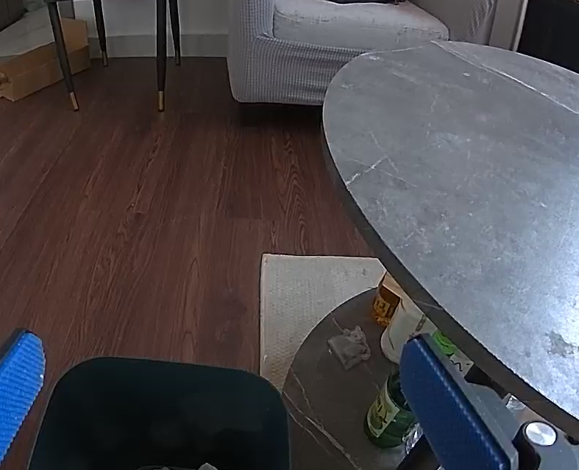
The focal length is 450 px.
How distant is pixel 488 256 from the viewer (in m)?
0.204

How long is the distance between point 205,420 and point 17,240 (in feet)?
2.190

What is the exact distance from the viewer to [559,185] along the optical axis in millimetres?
258

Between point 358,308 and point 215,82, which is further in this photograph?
point 215,82

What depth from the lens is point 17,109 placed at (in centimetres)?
131.6

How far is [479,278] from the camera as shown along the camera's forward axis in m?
0.192

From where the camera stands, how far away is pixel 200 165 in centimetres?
113.2

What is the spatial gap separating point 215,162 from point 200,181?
0.298 ft

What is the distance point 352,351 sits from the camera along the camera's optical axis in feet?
1.997

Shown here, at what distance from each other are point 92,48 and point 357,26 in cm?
113.0

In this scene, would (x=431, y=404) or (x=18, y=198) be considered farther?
(x=18, y=198)

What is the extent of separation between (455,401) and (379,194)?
15.1cm

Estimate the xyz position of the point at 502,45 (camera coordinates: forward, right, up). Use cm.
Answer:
(149.2, 84.7, 70.0)

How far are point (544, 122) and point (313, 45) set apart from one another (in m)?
0.836

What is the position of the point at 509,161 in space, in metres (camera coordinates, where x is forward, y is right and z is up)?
(0.272, 0.147, 0.046)

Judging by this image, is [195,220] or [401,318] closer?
[401,318]

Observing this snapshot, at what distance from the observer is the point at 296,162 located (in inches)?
46.32

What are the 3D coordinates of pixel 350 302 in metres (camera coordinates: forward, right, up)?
(0.671, 0.093, -0.101)

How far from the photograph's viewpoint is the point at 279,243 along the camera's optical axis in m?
0.946

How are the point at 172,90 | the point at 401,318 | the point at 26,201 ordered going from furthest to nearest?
the point at 172,90, the point at 26,201, the point at 401,318

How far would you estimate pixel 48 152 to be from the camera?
112.8 centimetres

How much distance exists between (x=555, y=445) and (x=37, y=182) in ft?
3.897

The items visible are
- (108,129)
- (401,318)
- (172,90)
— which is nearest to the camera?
(401,318)
